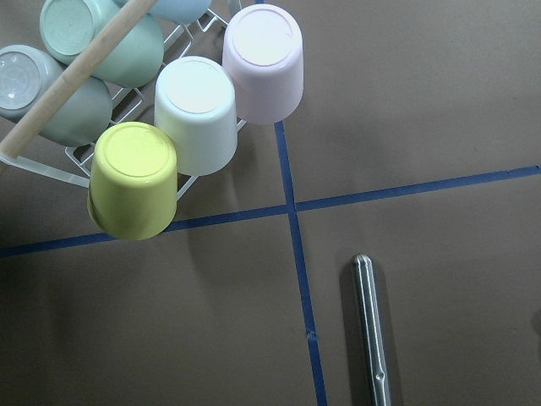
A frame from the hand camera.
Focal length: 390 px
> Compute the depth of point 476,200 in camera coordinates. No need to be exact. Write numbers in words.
Forty-two centimetres.
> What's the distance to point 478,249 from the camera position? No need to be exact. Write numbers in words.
Forty-one centimetres.
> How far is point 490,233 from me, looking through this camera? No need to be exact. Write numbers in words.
Forty-one centimetres.
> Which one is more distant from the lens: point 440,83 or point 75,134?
Point 440,83.
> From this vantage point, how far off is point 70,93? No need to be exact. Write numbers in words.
Twenty-eight centimetres.
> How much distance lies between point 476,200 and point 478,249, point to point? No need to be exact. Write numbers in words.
Five centimetres.
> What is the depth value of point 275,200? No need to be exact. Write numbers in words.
Forty-three centimetres.
